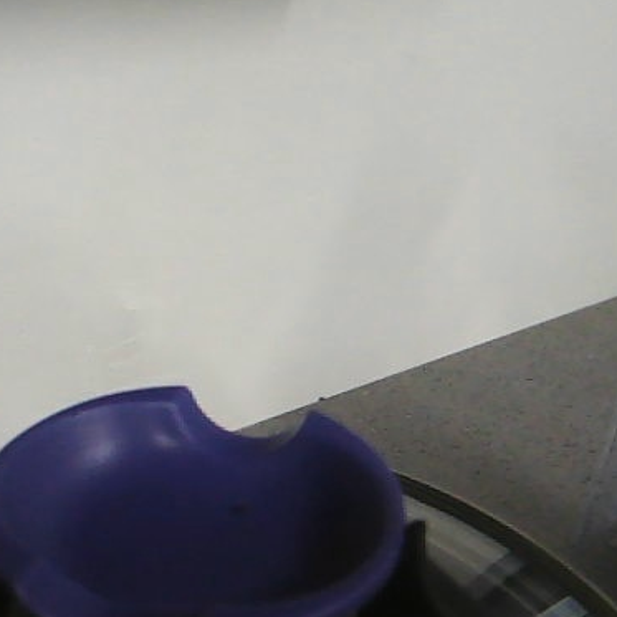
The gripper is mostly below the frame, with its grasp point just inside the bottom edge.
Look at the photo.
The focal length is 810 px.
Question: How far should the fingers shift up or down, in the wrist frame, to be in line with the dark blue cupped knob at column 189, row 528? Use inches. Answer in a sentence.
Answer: From the hand camera's perspective, the dark blue cupped knob at column 189, row 528 is offset from the gripper centerline by 0.3 in up.

